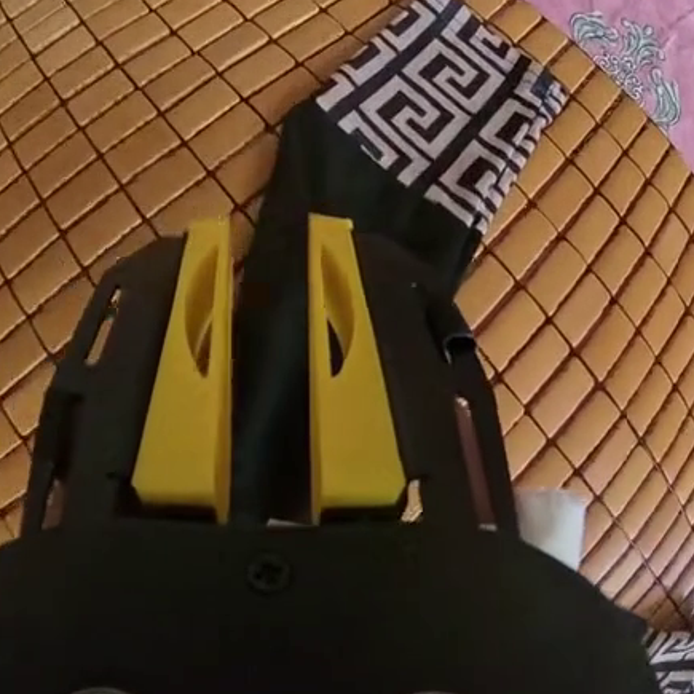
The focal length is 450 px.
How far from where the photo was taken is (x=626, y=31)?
16.1cm

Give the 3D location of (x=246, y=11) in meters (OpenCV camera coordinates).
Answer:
(-0.035, -0.124, 0.132)

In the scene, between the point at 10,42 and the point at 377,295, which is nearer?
the point at 377,295

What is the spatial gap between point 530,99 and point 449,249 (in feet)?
0.24

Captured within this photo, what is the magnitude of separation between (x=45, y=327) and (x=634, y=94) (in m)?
0.25

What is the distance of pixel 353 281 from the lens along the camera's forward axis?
0.308ft

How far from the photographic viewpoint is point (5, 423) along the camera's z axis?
0.387 ft

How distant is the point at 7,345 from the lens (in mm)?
118

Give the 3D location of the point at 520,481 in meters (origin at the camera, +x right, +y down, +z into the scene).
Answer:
(0.056, 0.045, 0.142)

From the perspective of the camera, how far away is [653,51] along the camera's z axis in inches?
6.39

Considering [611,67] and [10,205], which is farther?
[611,67]

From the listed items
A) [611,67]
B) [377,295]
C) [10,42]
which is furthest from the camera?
[611,67]

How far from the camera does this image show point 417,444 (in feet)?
0.24

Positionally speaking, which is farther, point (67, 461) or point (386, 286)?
point (386, 286)

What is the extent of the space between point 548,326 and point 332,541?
0.377 ft

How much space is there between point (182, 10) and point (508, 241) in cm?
14.9

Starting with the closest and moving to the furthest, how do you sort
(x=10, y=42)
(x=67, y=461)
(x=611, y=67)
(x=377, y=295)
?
(x=67, y=461) < (x=377, y=295) < (x=10, y=42) < (x=611, y=67)

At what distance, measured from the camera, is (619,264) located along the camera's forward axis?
150 mm

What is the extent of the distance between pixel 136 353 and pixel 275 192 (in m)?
0.08

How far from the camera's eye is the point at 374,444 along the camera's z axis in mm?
73

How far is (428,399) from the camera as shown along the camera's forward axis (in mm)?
79

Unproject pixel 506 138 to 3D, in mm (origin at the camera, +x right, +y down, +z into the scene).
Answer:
(60, -71, 144)

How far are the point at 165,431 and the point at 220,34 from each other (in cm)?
14.2
